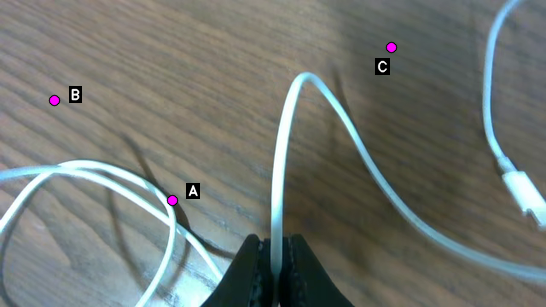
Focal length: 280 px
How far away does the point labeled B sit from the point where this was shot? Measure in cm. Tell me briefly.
Around 14.7 centimeters.
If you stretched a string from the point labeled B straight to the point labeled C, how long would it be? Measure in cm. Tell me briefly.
About 18.0 centimeters, straight-line.
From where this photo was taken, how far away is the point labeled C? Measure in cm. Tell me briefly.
14.1 centimeters, roughly.
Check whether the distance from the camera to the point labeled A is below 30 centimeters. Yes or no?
Yes
